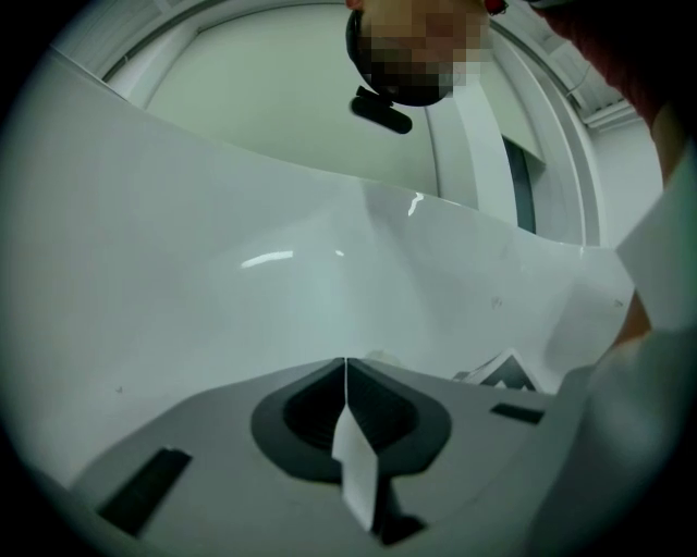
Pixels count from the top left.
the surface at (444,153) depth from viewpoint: 44.9 cm.
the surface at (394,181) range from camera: 47.9 cm.
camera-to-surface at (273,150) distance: 40.2 cm.
